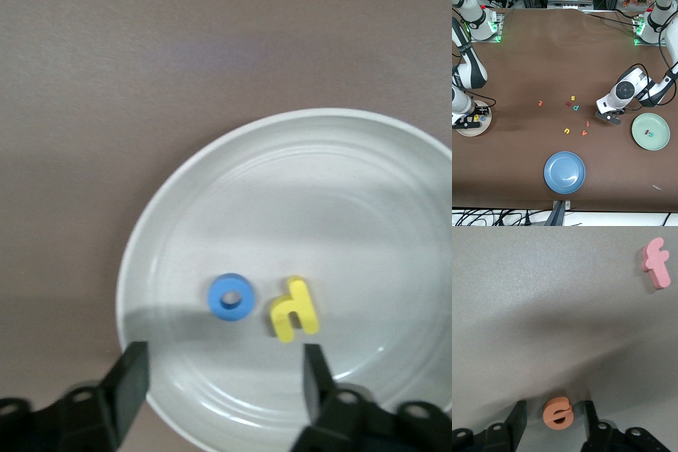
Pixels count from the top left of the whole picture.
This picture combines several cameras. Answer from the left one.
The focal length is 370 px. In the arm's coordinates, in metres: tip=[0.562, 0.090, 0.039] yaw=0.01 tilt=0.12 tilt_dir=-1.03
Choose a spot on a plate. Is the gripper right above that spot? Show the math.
Plate: at (401, 189)
Spot straight below the gripper: (227, 323)
Offset right in the picture ≈ 0.092 m
Offset up in the picture ≈ 0.071 m
Picture right, in the arm's axes = (cos(yaw), sin(yaw)) = (cos(0.01), sin(0.01)) = (1.000, 0.010)
Picture up, in the arm's axes = (-sin(yaw), cos(yaw)) = (-0.010, 1.000)
Move = offset right * picture right + offset up * picture up = 0.092 * (1.000, 0.010) + 0.071 * (-0.010, 1.000) = (0.091, 0.072) m
Target = tip + move = (0.562, 0.090) + (0.091, 0.072) = (0.653, 0.162) m
Distance to move = sqrt(0.091^2 + 0.072^2) = 0.116 m
Lined up (within 0.02 m)? 0.116 >= 0.02, so no
